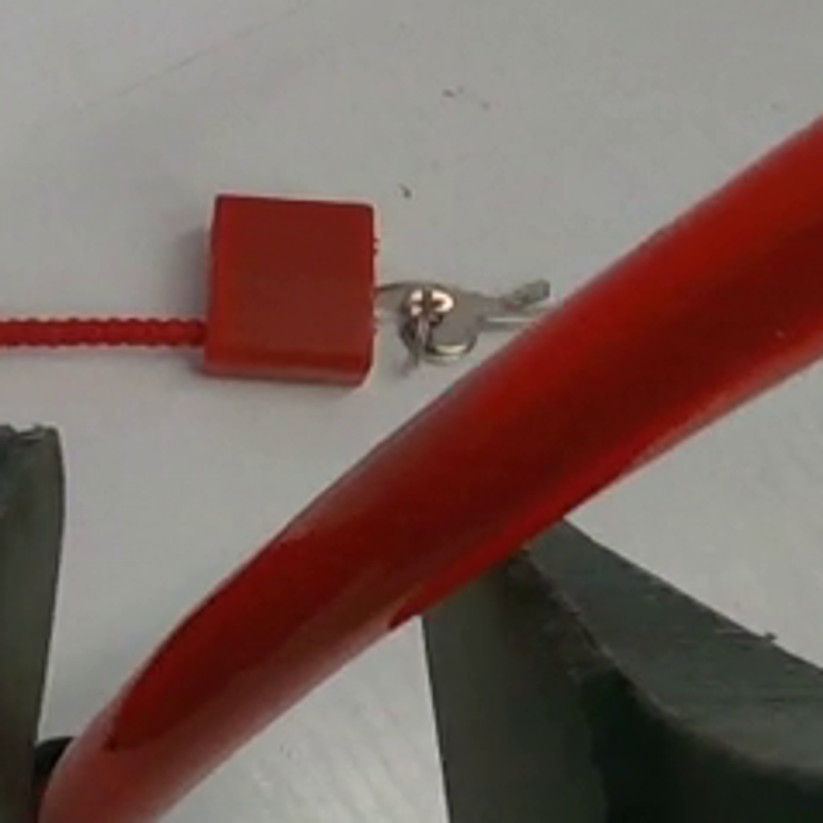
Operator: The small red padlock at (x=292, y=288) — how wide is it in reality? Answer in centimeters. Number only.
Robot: 3.0
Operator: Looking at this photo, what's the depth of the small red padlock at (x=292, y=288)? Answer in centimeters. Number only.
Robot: 24.8
